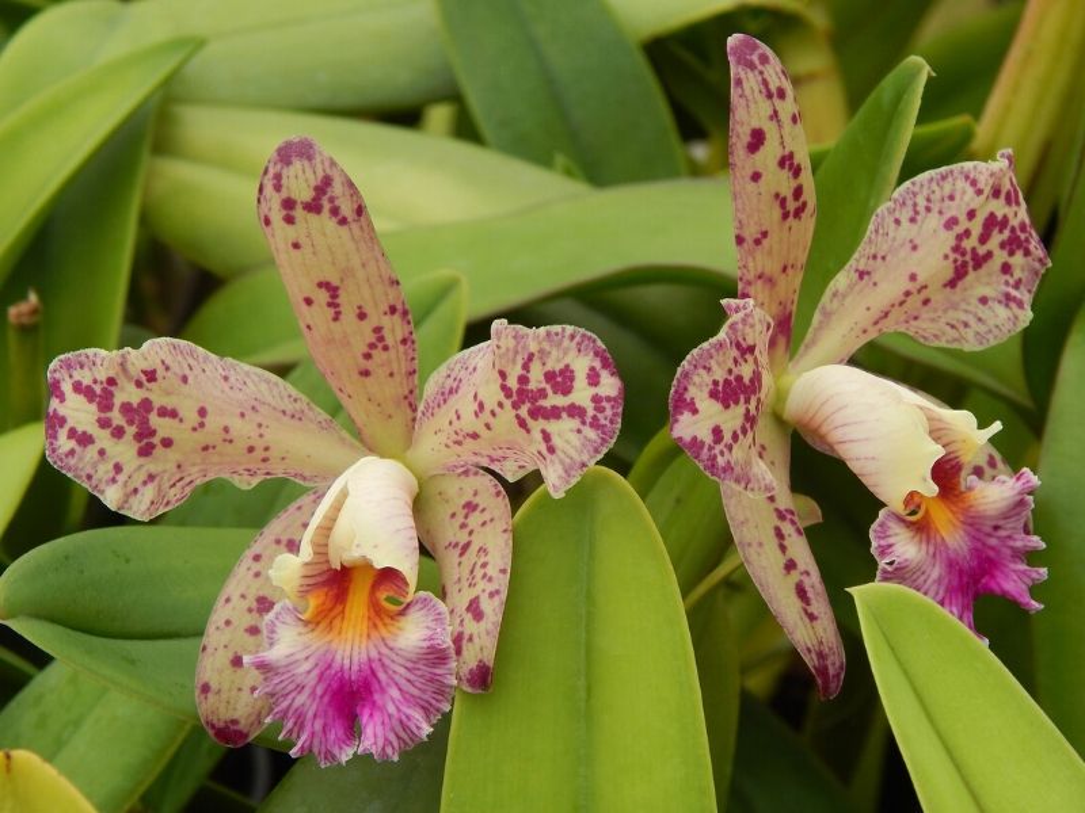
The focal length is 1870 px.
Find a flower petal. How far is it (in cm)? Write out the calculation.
Position in the image: (768, 186)
Opposite edges: (752, 37), (781, 365)
Apparent size = √((781 - 752)² + (365 - 37)²) = 329 px
Actual size ≈ 4.6 cm
Distance from the camera = focal length · actual size / apparent size = 1870 · 4.6 / 329 = 26.1 cm
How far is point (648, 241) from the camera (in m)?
0.32
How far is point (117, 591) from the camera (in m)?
0.27
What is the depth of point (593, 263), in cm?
32.1
